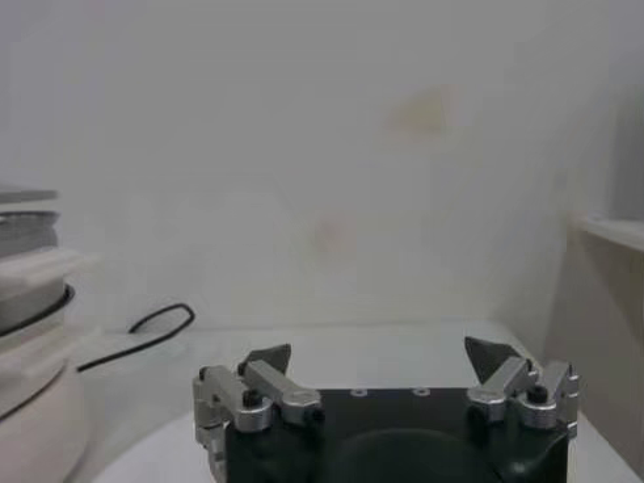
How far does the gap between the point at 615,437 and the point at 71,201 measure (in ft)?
3.17

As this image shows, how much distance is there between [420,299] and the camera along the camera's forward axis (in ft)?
2.20

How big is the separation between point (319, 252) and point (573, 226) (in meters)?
0.40

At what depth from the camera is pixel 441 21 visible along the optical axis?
59.7 cm

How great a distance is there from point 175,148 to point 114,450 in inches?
16.24

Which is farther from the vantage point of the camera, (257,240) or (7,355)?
(257,240)

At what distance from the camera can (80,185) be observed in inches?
27.00

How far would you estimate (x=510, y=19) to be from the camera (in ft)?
1.93

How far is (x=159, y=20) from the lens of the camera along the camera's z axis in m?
0.63

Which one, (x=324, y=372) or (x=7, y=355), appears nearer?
(x=7, y=355)

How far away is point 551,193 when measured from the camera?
0.63 metres

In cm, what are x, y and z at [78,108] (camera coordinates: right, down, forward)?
(-35.4, -19.3, 66.2)

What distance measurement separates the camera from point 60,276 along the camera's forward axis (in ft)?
1.05

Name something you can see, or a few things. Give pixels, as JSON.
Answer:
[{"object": "black cable", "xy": [147, 345]}]

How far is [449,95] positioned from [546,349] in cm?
43.1

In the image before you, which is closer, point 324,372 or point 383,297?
point 324,372

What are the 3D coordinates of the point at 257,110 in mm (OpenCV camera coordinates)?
(-92, -189, 640)

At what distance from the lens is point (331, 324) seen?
2.257 ft
